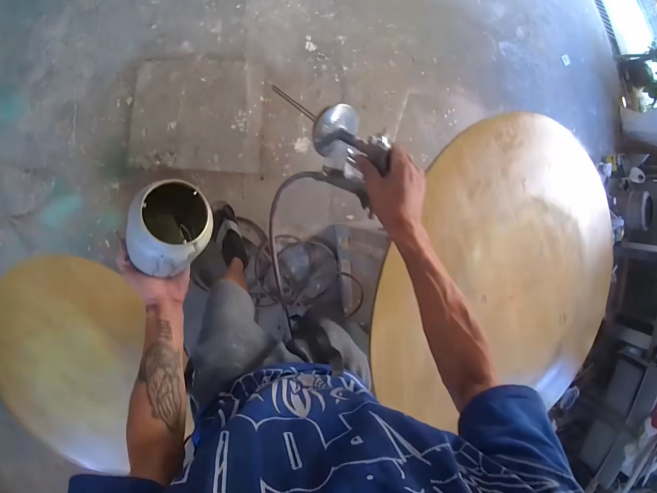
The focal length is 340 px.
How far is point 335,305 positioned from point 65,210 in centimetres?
115.5

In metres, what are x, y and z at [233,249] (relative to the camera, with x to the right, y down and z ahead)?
(-0.331, 0.013, 1.148)

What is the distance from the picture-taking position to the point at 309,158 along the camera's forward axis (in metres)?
1.255

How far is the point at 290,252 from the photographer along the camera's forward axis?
4.110 feet

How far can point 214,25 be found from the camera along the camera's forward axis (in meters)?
1.045

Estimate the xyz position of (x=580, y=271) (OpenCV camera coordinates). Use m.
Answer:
(0.955, 0.107, 1.005)

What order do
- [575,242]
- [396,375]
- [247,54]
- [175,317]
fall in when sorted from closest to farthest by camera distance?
[175,317] → [396,375] → [575,242] → [247,54]

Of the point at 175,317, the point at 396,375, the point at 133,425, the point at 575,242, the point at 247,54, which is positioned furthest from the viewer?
the point at 247,54

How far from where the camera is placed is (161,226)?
476 mm

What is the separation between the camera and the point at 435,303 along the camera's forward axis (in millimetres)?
405

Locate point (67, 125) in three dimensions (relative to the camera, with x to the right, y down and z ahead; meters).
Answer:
(-1.014, -0.480, 0.979)

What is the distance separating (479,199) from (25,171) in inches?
64.97

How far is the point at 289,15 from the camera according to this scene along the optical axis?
112.3cm

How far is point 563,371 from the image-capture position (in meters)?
1.031

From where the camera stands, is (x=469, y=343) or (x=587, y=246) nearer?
(x=469, y=343)

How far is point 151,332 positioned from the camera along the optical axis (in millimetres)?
414

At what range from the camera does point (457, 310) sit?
15.44 inches

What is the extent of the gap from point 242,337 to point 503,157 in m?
0.804

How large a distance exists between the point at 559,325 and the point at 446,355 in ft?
3.031

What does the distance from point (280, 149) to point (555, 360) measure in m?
1.326

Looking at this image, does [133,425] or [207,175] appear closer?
[133,425]

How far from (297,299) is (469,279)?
2.160 ft

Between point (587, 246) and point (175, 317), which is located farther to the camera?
point (587, 246)
